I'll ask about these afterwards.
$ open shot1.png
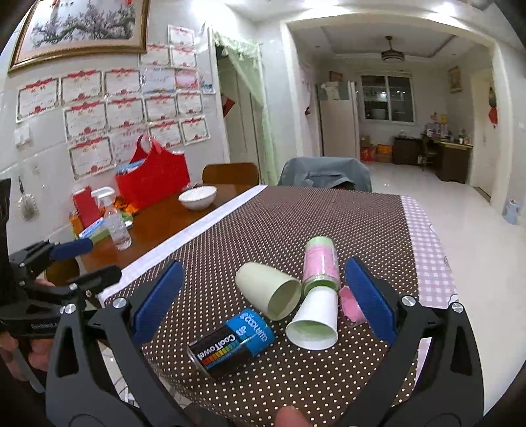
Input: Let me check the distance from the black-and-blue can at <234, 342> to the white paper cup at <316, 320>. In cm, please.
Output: 10.7 cm
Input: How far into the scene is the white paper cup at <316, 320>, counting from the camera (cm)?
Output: 22.0 cm
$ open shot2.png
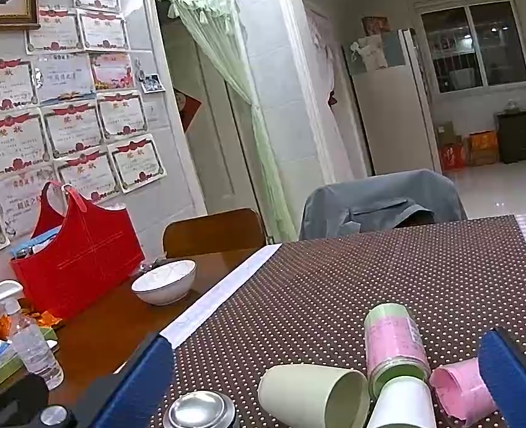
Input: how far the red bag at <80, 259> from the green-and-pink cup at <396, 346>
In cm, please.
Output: 95.0 cm
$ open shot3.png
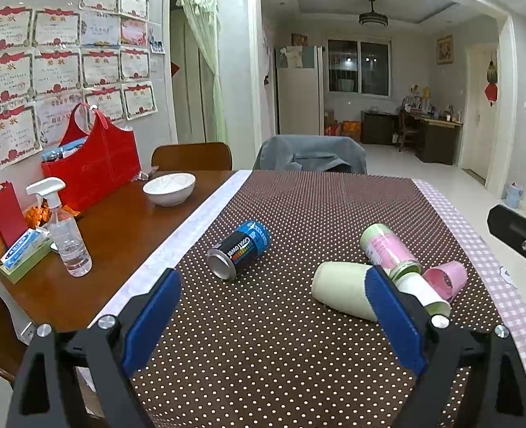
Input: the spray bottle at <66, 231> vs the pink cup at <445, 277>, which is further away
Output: The spray bottle
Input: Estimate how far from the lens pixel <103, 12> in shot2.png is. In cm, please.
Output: 143.9 cm
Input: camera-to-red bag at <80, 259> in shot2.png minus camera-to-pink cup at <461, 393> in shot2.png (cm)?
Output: 75.1 cm
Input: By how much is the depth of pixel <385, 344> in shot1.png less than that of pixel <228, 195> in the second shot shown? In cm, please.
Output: 255.2 cm
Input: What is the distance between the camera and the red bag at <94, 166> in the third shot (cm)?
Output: 73.2 cm
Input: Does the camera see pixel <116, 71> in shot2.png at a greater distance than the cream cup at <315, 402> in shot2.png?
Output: Yes
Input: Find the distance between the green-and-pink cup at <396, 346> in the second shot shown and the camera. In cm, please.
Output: 36.3 cm
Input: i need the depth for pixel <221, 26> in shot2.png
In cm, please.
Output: 226.8 cm
